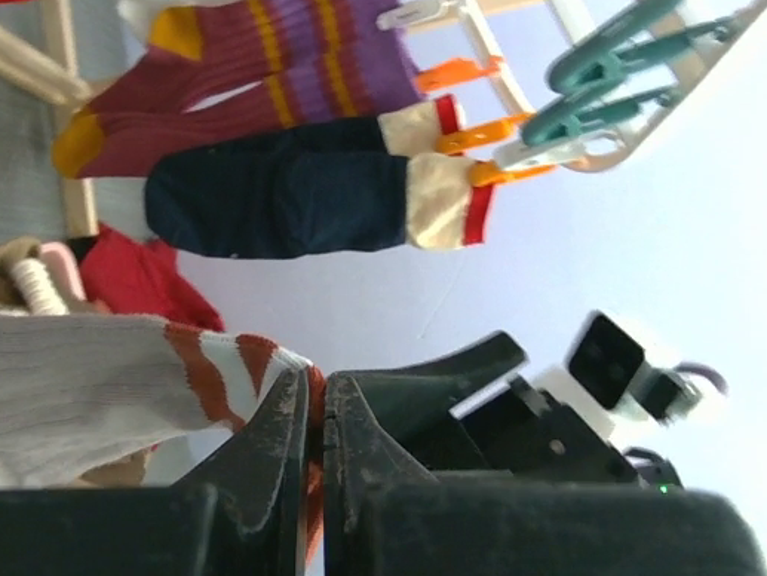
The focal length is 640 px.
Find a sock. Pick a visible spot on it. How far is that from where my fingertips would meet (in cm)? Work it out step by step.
Where the fingertips would meet: at (312, 388), depth ≈ 14.9 cm
Sock: at (220, 46), depth ≈ 54.6 cm
Forward = object depth - fingertip depth = 54.6 - 14.9 = 39.7 cm
Right of the fingertips ≈ -8.5 cm
Down from the fingertips ≈ -24.4 cm
Straight-line distance = sqrt(forward^2 + right^2 + down^2) = sqrt(39.7^2 + (-8.5)^2 + (-24.4)^2) = 47.4 cm
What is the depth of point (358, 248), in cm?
47.8
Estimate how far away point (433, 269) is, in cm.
78.6
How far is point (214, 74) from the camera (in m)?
0.55
